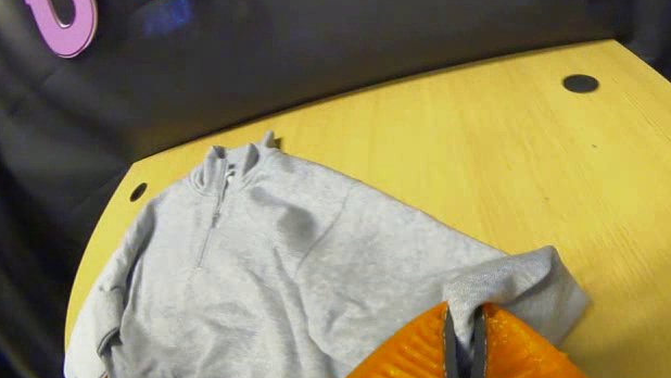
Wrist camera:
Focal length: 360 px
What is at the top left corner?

A pink curved shape on a dark backdrop

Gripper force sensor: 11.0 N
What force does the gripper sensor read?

11.0 N

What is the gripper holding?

The gripper is holding a sleeve of the grey sweatshirt.

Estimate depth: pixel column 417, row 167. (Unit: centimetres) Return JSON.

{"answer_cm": 41.2}

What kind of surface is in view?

A light yellow wooden tabletop

